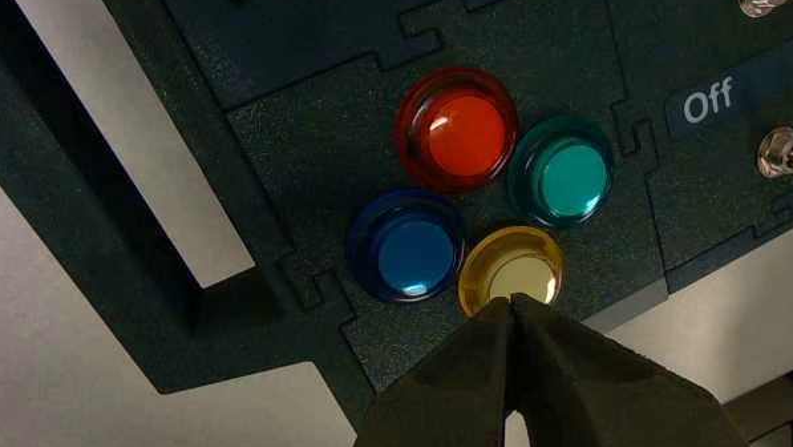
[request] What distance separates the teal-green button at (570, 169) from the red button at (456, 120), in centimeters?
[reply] Looks like 3.5 cm.
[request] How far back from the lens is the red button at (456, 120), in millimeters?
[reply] Somewhere near 138 mm.
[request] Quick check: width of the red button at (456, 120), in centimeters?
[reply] Roughly 2.9 cm.
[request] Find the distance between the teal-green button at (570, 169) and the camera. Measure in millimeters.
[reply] Depth: 152 mm.
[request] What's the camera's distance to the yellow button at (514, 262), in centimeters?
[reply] Depth: 15.7 cm.
